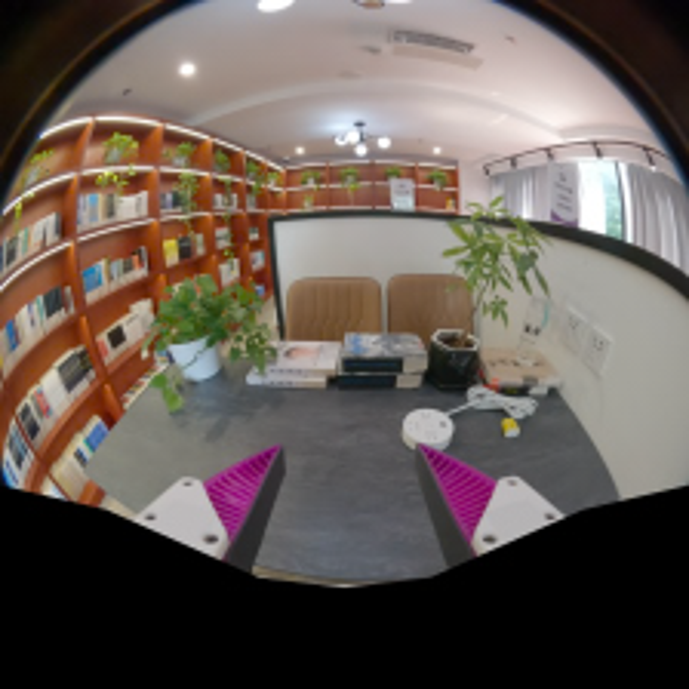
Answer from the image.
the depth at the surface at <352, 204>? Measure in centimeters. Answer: 438.5 centimeters
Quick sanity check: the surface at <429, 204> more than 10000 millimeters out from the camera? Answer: no
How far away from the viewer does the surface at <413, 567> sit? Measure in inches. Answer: 10.1 inches
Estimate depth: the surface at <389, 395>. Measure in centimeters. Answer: 62.4 centimeters
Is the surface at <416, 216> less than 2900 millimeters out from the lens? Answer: yes
